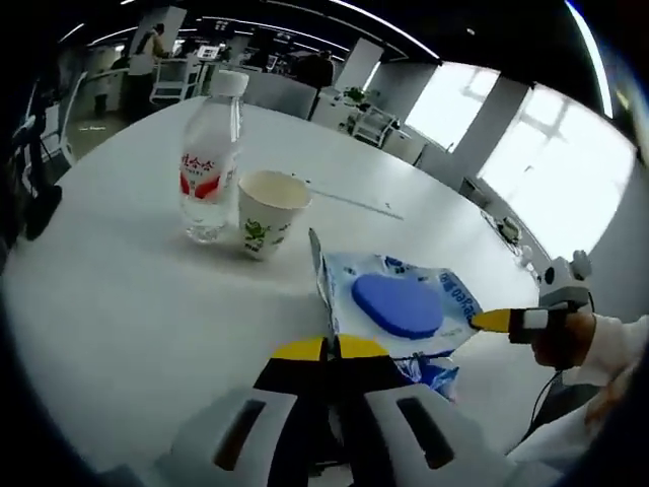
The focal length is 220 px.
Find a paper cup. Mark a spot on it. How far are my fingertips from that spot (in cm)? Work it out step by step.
Where the fingertips would meet: at (326, 323), depth ≈ 12.4 cm
Paper cup: at (265, 212), depth ≈ 18.3 cm
Forward = object depth − fingertip depth = 18.3 − 12.4 = 5.9 cm
Right of the fingertips ≈ -5.5 cm
Down from the fingertips ≈ -7.6 cm
Total distance = √(forward² + right² + down²) = √(5.9² + (-5.5)² + (-7.6)²) = 11.1 cm
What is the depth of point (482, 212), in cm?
121.3
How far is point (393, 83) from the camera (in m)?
4.217
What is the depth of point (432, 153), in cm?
128.9
